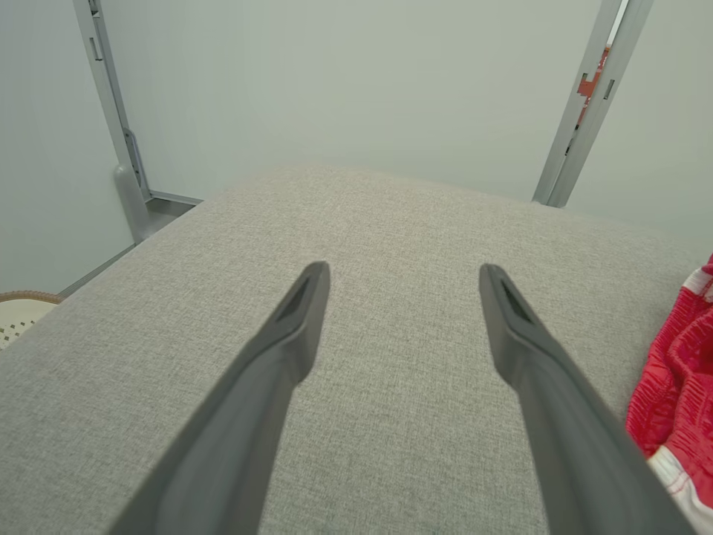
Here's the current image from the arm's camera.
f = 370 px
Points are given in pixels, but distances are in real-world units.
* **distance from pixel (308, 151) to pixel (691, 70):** 0.743 m
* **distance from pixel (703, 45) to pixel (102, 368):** 0.898 m
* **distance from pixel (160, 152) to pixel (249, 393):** 1.022 m
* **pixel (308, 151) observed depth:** 0.823 m
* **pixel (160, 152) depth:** 0.927 m
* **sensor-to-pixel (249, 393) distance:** 0.070 m
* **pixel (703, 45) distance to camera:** 0.516 m
